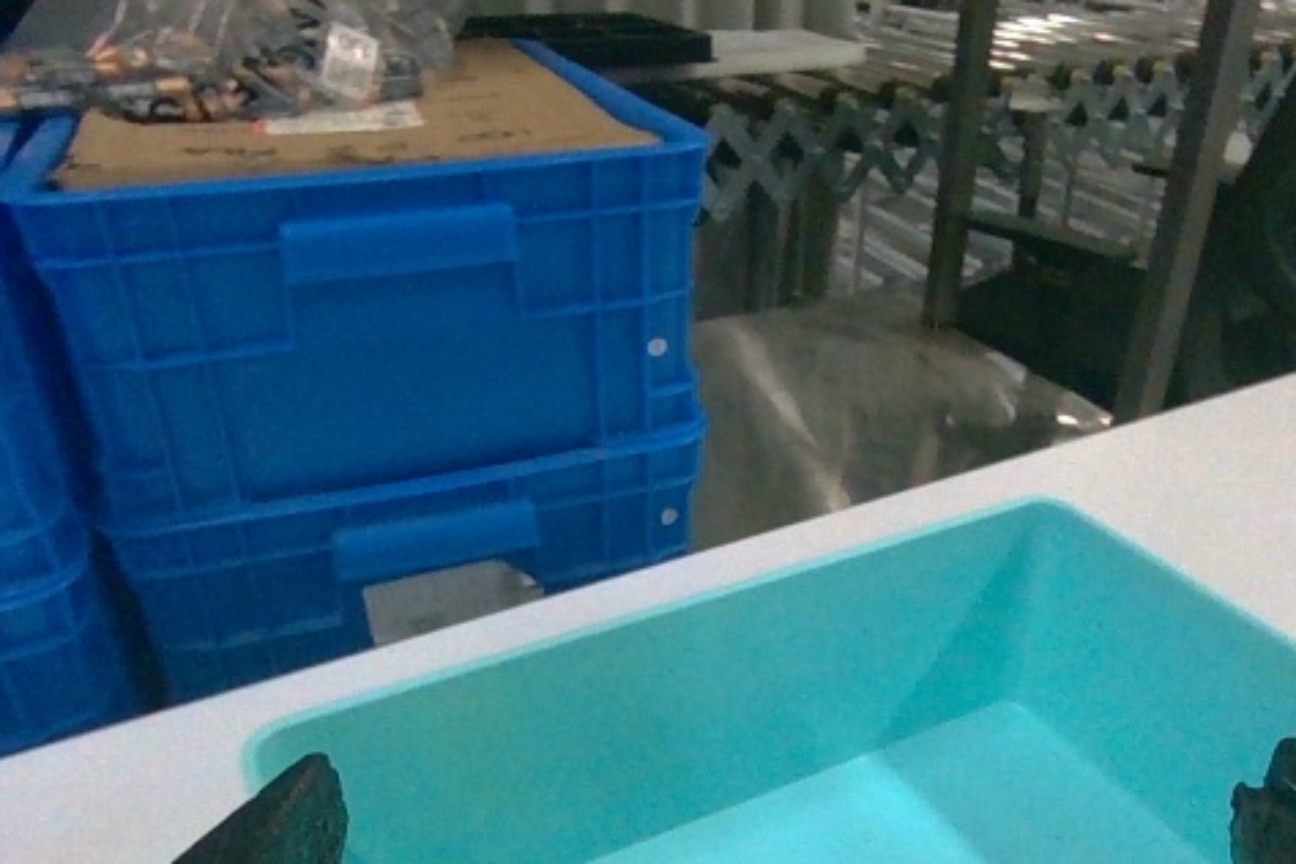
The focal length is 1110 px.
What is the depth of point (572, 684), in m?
0.366
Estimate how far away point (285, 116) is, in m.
0.642
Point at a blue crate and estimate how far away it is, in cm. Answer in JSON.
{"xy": [304, 334], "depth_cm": 51.2}
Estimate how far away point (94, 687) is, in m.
0.521
